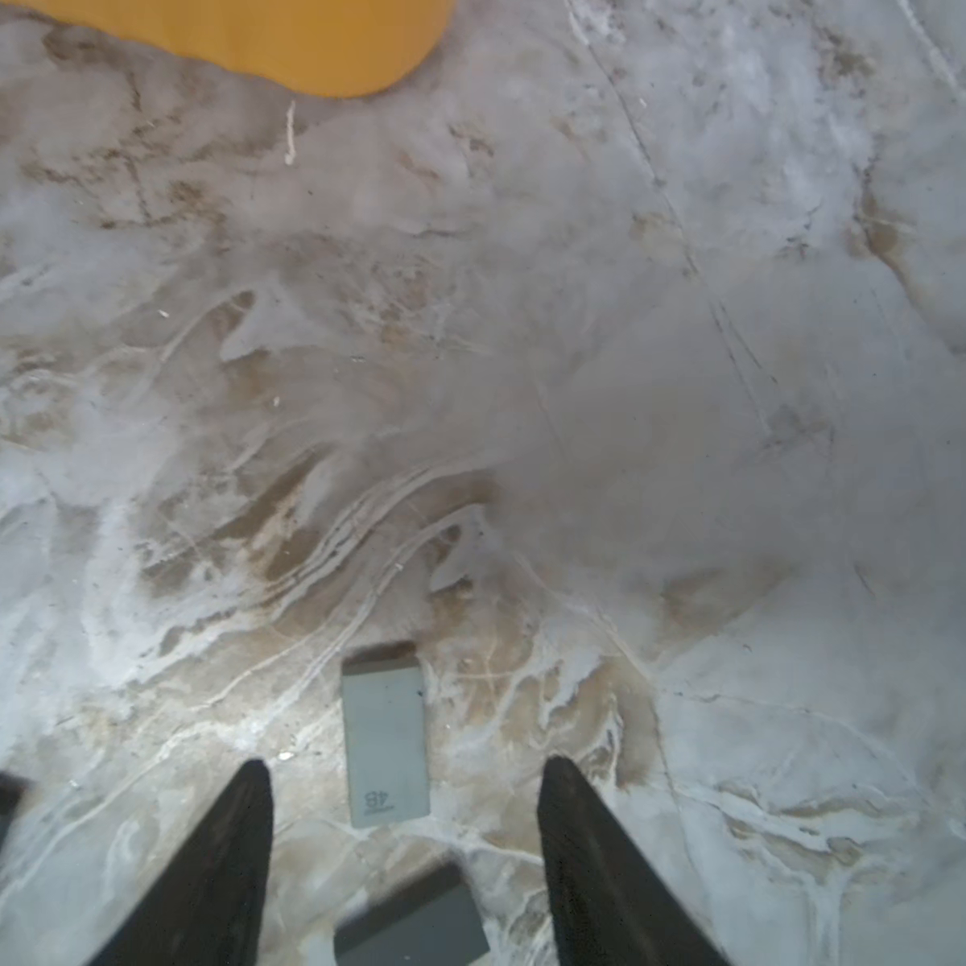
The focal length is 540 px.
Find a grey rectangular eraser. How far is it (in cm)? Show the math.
Position in the image: (380, 686)
Edges: (346, 744), (424, 739)
Apparent size = sqrt((424 - 346)^2 + (744 - 739)^2) = 78 px
Physical size: about 2.4 cm
Depth = focal length * physical size / apparent size = 540 * 2.4 / 78 = 16.6 cm
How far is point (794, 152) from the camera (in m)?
0.194
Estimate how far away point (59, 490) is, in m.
0.158
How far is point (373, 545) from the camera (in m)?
0.173
